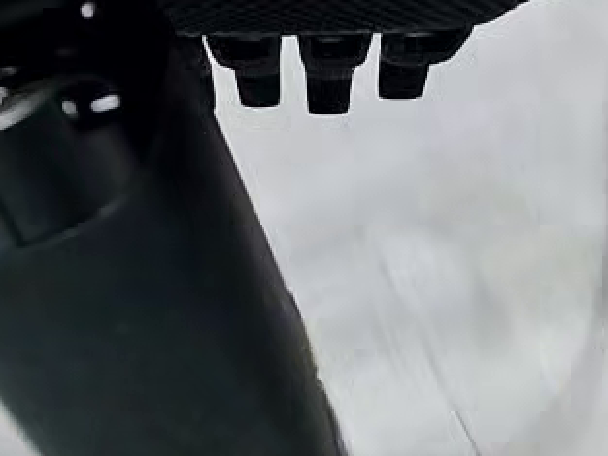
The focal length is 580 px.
I want to know how far the surface at (300,214) is from the surface at (228,195). [centimeters] Roughly is fine. 65 centimetres.
Give me the direct distance from the surface at (226,14) to the surface at (424,200). [centimeters] Roughly is fine. 66 centimetres.
Pick the nearer of the surface at (226,14) and the surface at (498,198). The surface at (226,14).
How far back from the lens is the surface at (53,216), in centimeters? Roughly is fine. 5 centimetres.
